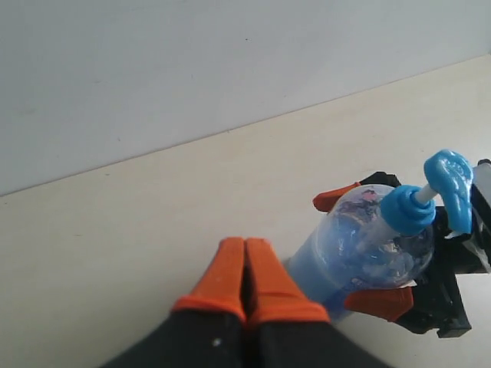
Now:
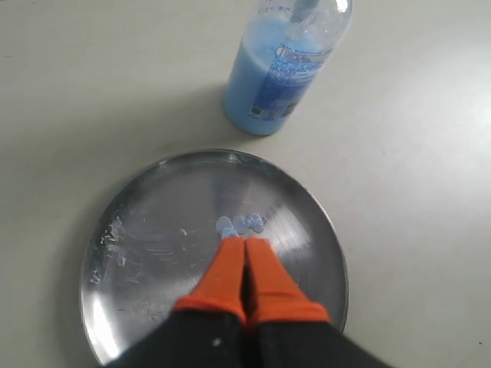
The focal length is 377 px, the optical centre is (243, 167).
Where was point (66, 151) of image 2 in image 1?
[120, 347]
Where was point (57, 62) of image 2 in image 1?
[120, 239]
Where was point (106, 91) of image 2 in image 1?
[164, 271]
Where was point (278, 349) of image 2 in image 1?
on the gripper
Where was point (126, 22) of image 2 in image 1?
[189, 192]
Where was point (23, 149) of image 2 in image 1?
[78, 345]
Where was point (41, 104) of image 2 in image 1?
[101, 289]
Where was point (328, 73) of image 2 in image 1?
hidden
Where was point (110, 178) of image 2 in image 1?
out of view
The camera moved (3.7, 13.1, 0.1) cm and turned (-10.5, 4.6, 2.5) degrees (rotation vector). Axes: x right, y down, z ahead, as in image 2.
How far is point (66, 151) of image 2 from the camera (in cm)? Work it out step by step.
Same point in image 1: (120, 347)
Lens distortion: small
With the camera's turn undone = (120, 347) rotated by (10.5, -4.6, -2.5) degrees = (102, 277)
Disparity in y = 277 - 151 = 126 px
Pixels from centre = 277 - 167 = 110 px
Depth = (focal length * move down - pixels from centre * move ahead) / disparity = (377 * 13.1 - 110 * 0.1) / 126 = (4938.7 - 11) / 126 = 4927.7 / 126 = 39.1 cm
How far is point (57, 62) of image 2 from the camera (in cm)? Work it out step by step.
Same point in image 1: (120, 239)
Lens distortion: small
With the camera's turn undone = (120, 239) rotated by (10.5, -4.6, -2.5) degrees = (90, 176)
Disparity in y = 176 - 62 = 114 px
Pixels from centre = 176 - 167 = 9 px
Depth = (focal length * move down - pixels from centre * move ahead) / disparity = (377 * 13.1 - 9 * 0.1) / 114 = (4938.7 - 0.9) / 114 = 4937.8 / 114 = 43.3 cm
